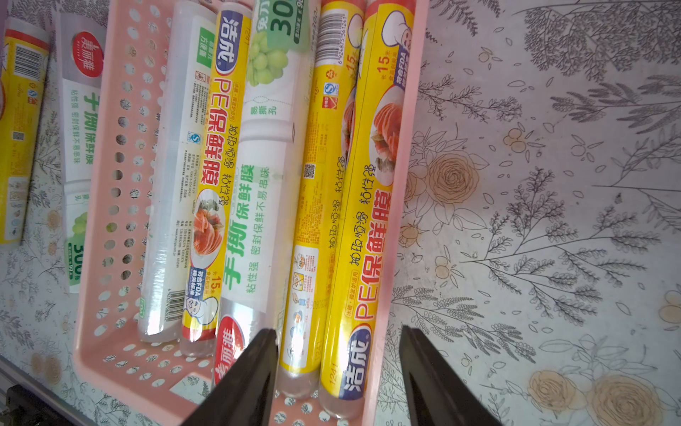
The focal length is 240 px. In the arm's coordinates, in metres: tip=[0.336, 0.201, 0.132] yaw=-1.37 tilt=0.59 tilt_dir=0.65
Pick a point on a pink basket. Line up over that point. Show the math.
Pink basket: at (145, 373)
Going straight down, the gripper lands at: (370, 291)
Offset right in the picture ≈ -0.185 m
Offset up in the picture ≈ -0.072 m
Picture right, in the arm's axes = (cos(yaw), sin(yaw)) = (cos(-1.37), sin(-1.37)) = (0.199, -0.980)
Picture up, in the arm's axes = (-sin(yaw), cos(yaw)) = (0.980, 0.199)
Move = offset right × picture right + offset up × picture up = -0.185 × (0.199, -0.980) + (-0.072) × (0.980, 0.199) = (-0.107, 0.167) m
Target = tip + move = (0.336, 0.201) + (-0.107, 0.167) = (0.229, 0.368) m
Length of the move = √((-0.107)² + 0.167²) = 0.198 m
Already lined up (within 0.02 m)? 0.198 ≥ 0.02, so no
